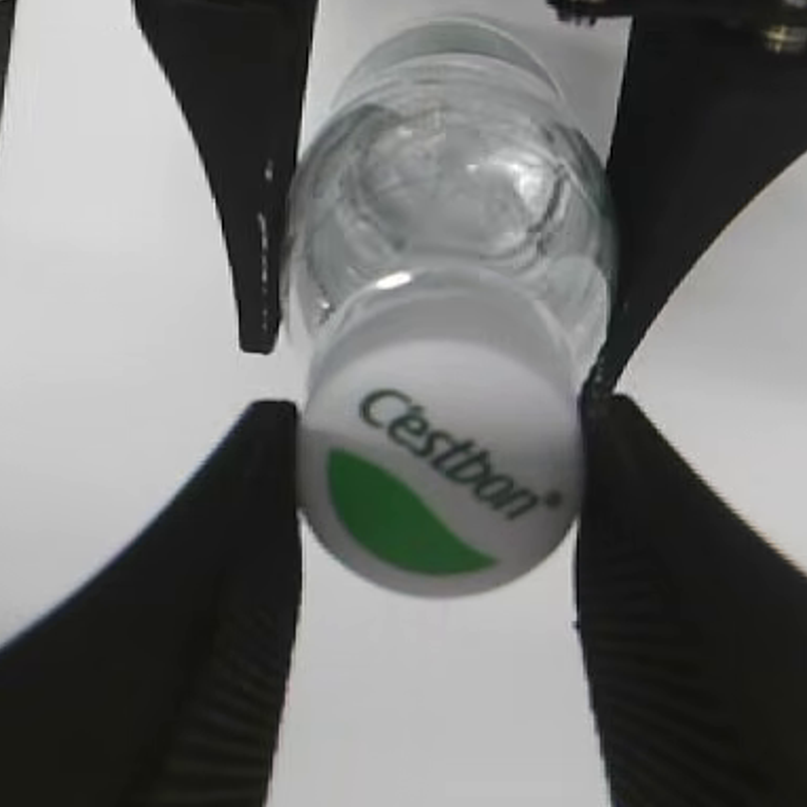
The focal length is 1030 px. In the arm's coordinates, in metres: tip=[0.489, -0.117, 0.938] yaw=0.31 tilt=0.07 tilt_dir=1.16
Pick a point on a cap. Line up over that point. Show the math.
Cap: pixel (440, 486)
Spot straight below the gripper: (440, 478)
Gap right in the image ≈ -0.001 m
Gap up in the image ≈ 0.010 m
Image right, in the arm's axes = (cos(yaw), sin(yaw)) = (cos(0.31), sin(0.31)) = (0.952, 0.305)
Image up, in the arm's axes = (-sin(yaw), cos(yaw)) = (-0.305, 0.952)
Move = gap right × image right + gap up × image up = -0.001 × (0.952, 0.305) + 0.010 × (-0.305, 0.952) = (-0.004, 0.009) m
Target = tip + move = (0.489, -0.117) + (-0.004, 0.009) = (0.485, -0.108) m
Distance to move = √((-0.004)² + 0.009²) = 0.010 m
Lined up to begin with (within 0.02 m)? 0.010 < 0.02, so yes
